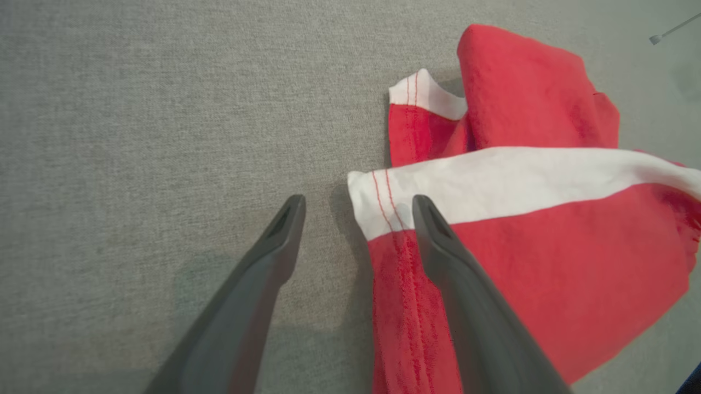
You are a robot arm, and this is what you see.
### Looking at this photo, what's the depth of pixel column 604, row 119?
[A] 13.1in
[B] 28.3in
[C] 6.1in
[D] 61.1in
[C] 6.1in

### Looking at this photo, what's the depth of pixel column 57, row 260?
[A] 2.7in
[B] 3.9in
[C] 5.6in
[B] 3.9in

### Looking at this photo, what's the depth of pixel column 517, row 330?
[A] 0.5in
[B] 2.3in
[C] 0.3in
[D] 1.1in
[B] 2.3in

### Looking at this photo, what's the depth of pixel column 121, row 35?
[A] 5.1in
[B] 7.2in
[A] 5.1in

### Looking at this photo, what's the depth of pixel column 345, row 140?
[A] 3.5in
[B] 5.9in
[B] 5.9in

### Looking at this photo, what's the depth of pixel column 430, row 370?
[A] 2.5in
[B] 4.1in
[B] 4.1in

